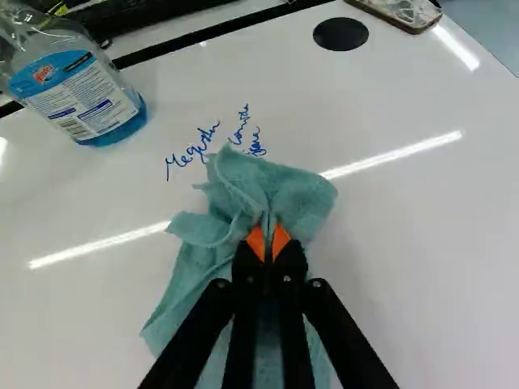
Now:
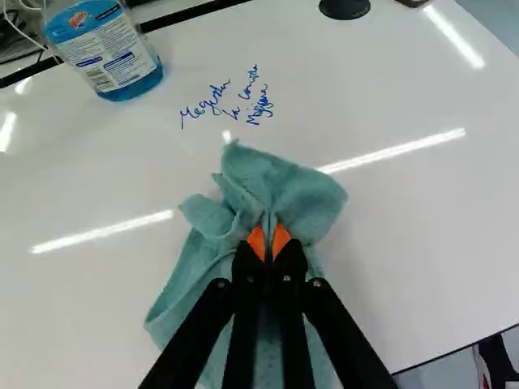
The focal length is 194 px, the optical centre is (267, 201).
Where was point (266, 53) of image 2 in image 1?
[257, 89]
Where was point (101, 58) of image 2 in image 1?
[74, 109]
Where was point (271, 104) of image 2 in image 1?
[264, 150]
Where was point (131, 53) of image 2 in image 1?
[109, 101]
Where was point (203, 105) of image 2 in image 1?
[191, 152]
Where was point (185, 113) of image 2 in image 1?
[171, 161]
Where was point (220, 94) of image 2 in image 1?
[210, 138]
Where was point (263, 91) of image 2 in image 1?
[256, 135]
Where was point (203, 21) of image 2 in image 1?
[190, 52]
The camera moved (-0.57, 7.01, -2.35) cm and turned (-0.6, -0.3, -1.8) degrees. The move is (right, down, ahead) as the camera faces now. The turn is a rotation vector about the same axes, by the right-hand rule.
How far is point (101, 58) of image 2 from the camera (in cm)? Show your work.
In image 1: (74, 109)
Lens distortion: too large to triangulate
Depth by eye ≈ 25.0 cm
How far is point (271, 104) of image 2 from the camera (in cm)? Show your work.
In image 1: (264, 150)
Lens distortion: small
Without the rotation = (264, 150) rotated by (0.6, 0.3, 1.8) degrees = (267, 148)
Shift in y = 148 - 104 = 44 px
Pixels from centre = 148 - 201 = -53 px
Depth = (focal length · move down - pixels from centre · move ahead) / shift = (194 · 7.01 - (-53) · (-2.35)) / 44 = (1359.94 - 124.55) / 44 = 1235.39 / 44 = 28.1 cm
